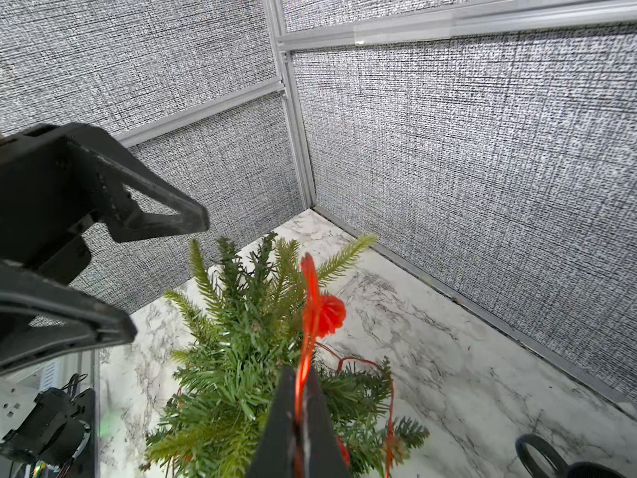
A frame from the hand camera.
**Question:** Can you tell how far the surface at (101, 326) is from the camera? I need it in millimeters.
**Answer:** Approx. 86 millimeters

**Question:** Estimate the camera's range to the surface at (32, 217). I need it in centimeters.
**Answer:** Approx. 11.7 centimeters

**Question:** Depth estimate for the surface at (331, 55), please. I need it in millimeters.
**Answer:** Approx. 605 millimeters

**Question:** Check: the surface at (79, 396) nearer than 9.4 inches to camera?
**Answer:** No

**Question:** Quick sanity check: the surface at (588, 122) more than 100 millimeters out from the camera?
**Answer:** Yes

